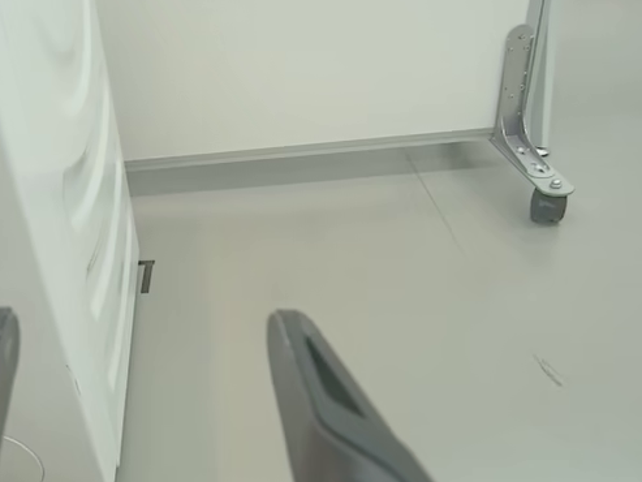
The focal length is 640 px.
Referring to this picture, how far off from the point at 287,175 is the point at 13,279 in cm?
83.0

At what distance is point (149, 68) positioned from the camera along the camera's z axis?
98.3 centimetres

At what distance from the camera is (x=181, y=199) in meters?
1.16

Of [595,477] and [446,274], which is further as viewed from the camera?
[446,274]

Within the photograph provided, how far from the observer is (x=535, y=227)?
1042 mm

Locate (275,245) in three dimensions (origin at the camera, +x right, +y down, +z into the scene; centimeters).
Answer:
(-7.1, 0.6, 102.0)

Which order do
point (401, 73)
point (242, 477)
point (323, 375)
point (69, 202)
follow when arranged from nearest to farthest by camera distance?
1. point (323, 375)
2. point (69, 202)
3. point (242, 477)
4. point (401, 73)

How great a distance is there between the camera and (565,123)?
1.36 metres

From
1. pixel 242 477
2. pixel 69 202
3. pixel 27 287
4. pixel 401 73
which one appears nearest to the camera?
pixel 27 287

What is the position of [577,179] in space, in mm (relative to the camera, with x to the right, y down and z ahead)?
(383, -90, 1169)

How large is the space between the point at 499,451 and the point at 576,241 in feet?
1.37

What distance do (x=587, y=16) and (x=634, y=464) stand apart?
59.29 inches

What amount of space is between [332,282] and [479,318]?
189 millimetres

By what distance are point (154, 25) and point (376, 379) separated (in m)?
0.60

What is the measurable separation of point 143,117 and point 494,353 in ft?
2.02

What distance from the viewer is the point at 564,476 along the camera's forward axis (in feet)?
2.17

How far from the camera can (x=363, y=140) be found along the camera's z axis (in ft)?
3.69

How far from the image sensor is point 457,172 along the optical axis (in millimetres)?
1200

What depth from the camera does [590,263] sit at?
0.96 m

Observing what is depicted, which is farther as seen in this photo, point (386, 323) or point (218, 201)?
point (218, 201)

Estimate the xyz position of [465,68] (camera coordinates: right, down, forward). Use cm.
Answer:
(20.1, -25.2, 108.6)

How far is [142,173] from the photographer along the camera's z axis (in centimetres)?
119.2

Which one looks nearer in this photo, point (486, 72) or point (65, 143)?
point (65, 143)
